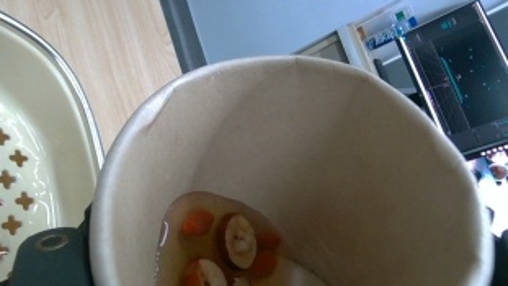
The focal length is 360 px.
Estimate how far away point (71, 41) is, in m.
0.33
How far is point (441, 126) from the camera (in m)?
1.63
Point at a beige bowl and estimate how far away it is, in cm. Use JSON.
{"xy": [283, 133], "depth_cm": 10.9}
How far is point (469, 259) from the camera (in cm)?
6.4
